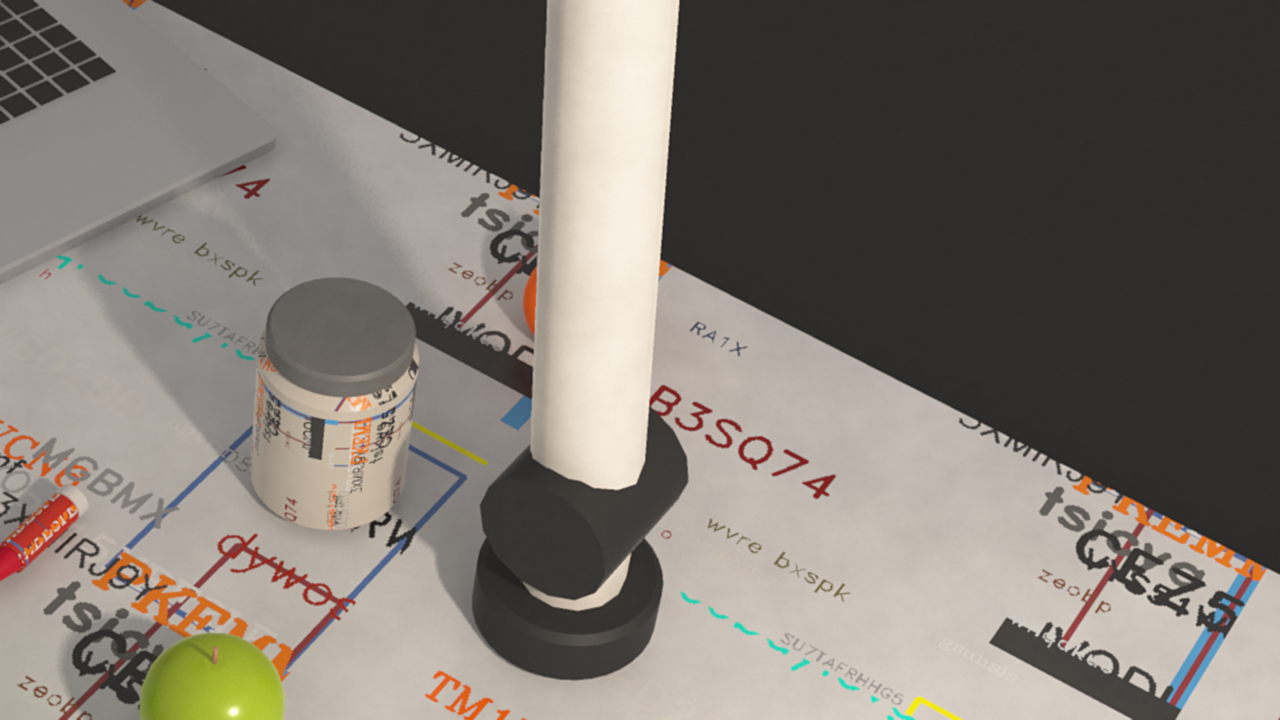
Which has the larger distance to the camera, the jar at column 333, row 403 or the spot at pixel column 938, row 348?
the spot at pixel column 938, row 348

What distance separates the jar at column 333, row 403 from the spot at pixel column 283, row 342?
~0.04 m

Distance of the spot at pixel column 565, row 601 from the lens?
~1.45 m

Which would the camera see as farther away: the spot at pixel column 584, row 163 or the spot at pixel column 358, row 225?
the spot at pixel column 358, row 225

I wonder if the spot at pixel column 1171, row 628 is further away from the camera than the spot at pixel column 301, row 67. Reply YES or NO.
NO

In this picture, how far from the camera is the spot at pixel column 283, row 342?
~1.45 m

